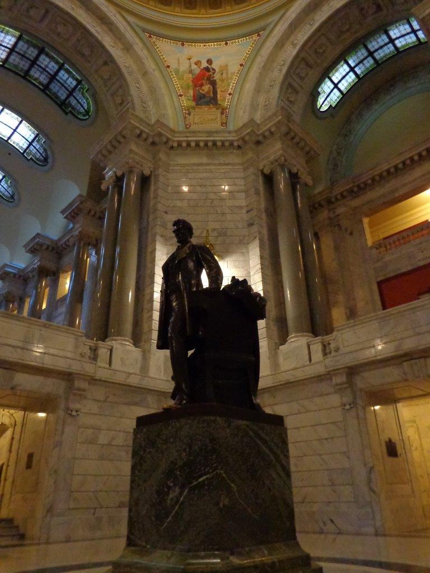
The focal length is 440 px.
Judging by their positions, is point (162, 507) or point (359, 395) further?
point (359, 395)

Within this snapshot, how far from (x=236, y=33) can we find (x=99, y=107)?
5485 mm

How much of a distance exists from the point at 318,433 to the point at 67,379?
16.8 feet

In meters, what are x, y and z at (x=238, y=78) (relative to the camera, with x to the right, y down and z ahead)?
(0.77, -6.95, 14.68)

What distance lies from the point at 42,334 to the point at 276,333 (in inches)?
218

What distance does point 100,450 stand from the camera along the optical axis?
865cm

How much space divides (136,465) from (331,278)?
1236cm

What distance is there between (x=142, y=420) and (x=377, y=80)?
1674 centimetres

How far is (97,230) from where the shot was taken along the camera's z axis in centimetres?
1830

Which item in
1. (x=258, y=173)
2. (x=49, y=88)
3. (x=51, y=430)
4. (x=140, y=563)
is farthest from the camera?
(x=49, y=88)

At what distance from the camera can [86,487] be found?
8.23 meters

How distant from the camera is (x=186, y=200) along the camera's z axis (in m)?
12.5

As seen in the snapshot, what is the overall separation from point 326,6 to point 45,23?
28.9 feet

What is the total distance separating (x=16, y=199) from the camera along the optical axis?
22.5m

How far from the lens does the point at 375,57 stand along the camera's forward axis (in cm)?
1579

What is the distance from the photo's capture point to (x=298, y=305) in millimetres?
11117

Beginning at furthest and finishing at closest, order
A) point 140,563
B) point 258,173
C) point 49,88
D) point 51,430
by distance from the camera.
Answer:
point 49,88 → point 258,173 → point 51,430 → point 140,563

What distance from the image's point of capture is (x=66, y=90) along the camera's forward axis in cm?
1719

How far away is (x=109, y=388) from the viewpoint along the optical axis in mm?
9289

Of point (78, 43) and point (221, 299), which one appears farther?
point (78, 43)

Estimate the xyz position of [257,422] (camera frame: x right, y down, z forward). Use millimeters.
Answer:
(359, 1157, 3738)

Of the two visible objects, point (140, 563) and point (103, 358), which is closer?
point (140, 563)

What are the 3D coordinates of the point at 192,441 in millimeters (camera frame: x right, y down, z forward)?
(-171, 1194, 3398)
